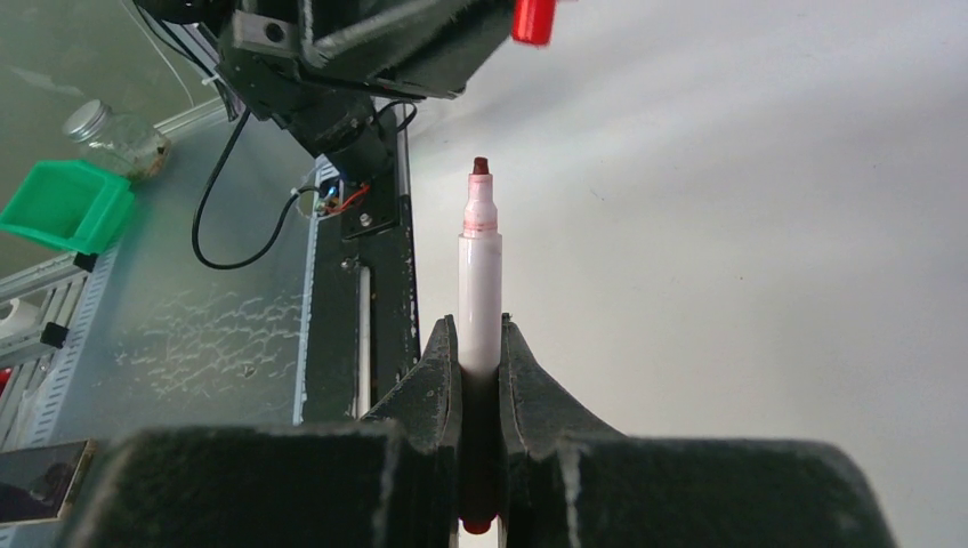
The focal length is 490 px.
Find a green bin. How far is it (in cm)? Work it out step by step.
Pixel: (69, 208)
Endpoints: (53, 248), (83, 161)
Span in the image = √((83 − 53)² + (248 − 161)²) = 92 px
True span ≈ 13.5 cm
Distance from the camera = focal length × true span / span in the image = 490 × 13.5 / 92 = 71.9 cm
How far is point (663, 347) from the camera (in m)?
0.379
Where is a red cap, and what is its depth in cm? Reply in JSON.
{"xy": [535, 29], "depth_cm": 10.9}
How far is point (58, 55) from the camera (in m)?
0.757
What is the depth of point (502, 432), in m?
0.073
